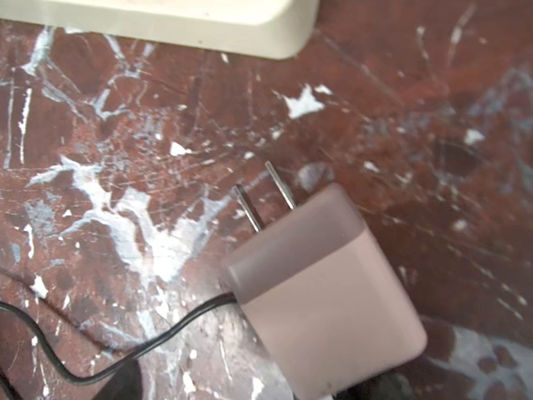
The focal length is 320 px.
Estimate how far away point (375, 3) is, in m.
0.102
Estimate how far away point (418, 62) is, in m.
0.100
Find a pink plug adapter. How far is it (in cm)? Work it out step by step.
Position in the image: (313, 279)
Opposite edges: (246, 316), (375, 240)
Span in the image = sqrt((375 - 246)^2 + (316 - 240)^2) = 150 px
Physical span ≈ 4.1 cm
Distance = focal length * physical span / span in the image = 320 * 4.1 / 150 = 8.7 cm
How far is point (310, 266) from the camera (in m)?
0.086
